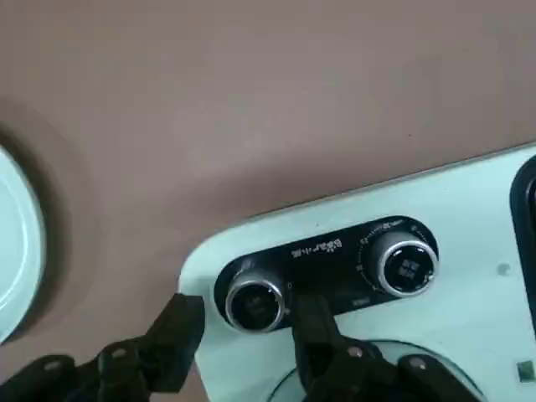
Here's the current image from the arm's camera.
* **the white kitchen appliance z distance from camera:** 19 centimeters
